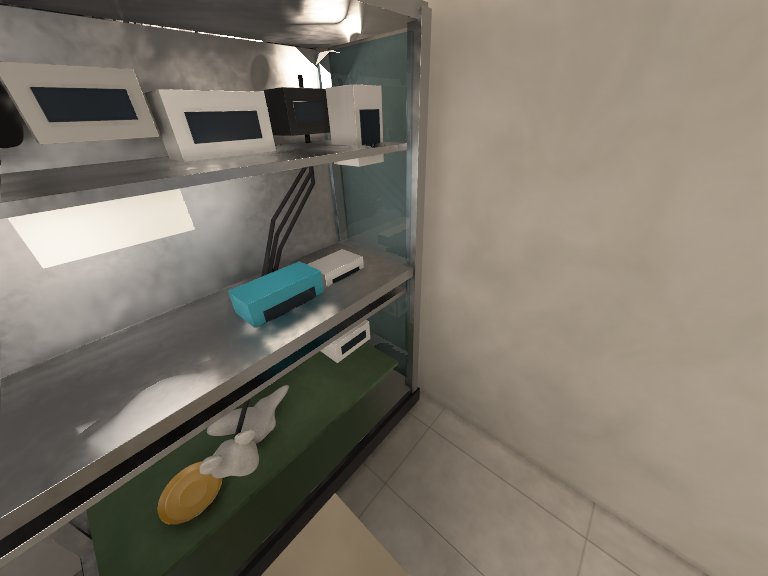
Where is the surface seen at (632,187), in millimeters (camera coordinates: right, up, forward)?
(884, 358, 1028)

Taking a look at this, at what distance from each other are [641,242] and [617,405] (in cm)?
80.7

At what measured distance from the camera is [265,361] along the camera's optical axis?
109.6 cm

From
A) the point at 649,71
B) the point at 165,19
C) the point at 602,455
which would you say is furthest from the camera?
the point at 602,455

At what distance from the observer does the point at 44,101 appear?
76.1cm

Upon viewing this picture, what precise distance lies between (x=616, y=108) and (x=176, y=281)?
1898 mm

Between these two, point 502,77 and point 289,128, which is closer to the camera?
point 502,77

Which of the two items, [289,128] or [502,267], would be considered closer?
[289,128]

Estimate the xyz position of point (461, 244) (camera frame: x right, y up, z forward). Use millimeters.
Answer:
(425, 238, 1584)

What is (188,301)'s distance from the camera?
1.435m

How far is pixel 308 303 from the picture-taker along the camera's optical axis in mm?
1393

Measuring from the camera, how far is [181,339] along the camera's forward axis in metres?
1.194

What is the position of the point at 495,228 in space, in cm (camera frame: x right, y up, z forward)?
(54.8, 29.3, 142.1)

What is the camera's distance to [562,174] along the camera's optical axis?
1.150 m

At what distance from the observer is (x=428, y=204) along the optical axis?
161.9 centimetres

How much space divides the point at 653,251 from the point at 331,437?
193.3 cm

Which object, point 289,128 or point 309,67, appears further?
point 309,67

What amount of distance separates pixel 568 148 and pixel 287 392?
6.299ft

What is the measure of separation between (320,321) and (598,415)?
1.466 m

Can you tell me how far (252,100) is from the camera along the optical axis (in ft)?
3.647

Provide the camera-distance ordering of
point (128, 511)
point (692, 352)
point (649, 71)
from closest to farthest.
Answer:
point (649, 71) → point (692, 352) → point (128, 511)

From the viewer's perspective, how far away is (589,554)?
59.24 inches

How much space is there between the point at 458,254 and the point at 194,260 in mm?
1354
